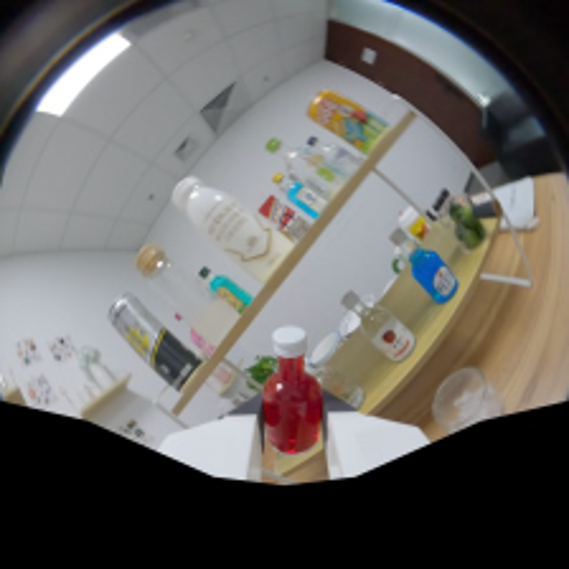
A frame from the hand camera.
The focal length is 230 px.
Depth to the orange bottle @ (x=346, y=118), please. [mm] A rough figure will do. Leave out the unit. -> 182
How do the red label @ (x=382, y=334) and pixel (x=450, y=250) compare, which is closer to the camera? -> red label @ (x=382, y=334)
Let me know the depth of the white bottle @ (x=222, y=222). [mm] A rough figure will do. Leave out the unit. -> 200
